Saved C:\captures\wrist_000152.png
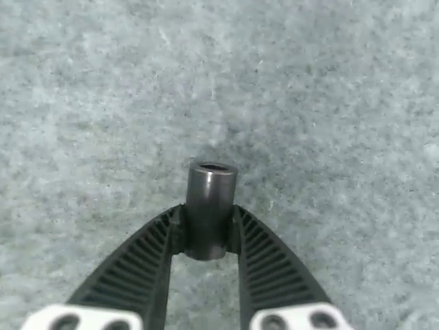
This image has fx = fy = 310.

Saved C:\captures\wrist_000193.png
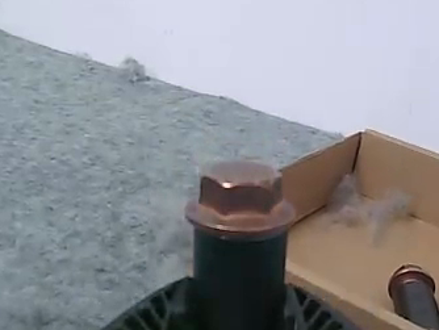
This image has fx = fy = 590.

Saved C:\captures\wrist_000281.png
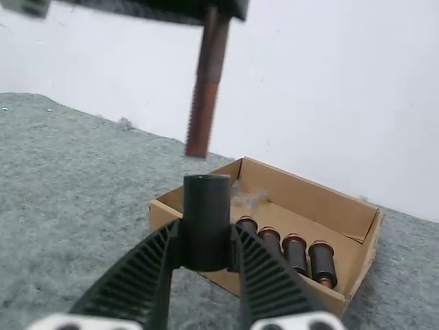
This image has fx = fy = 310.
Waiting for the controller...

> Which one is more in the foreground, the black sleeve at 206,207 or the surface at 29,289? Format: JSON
{"answer": "black sleeve at 206,207"}
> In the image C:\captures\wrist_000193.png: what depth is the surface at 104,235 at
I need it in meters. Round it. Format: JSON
{"answer_m": 0.36}
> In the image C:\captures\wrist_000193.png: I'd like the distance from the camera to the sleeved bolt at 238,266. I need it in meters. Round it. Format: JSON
{"answer_m": 0.11}
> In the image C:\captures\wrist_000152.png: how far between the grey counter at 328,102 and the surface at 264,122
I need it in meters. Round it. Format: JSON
{"answer_m": 0.04}
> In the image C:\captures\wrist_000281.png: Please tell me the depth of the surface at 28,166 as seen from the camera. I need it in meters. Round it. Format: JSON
{"answer_m": 0.36}
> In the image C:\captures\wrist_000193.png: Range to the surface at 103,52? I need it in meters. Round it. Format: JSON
{"answer_m": 0.64}
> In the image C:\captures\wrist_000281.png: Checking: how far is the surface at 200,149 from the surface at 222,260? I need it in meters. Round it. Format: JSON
{"answer_m": 0.05}
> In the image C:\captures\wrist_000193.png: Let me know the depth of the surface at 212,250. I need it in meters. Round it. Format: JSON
{"answer_m": 0.11}
